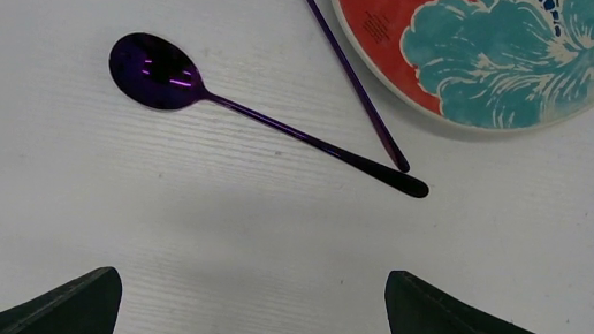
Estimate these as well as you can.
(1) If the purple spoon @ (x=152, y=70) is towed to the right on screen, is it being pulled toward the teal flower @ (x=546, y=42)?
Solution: yes
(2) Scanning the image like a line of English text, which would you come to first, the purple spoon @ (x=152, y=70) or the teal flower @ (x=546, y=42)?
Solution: the purple spoon
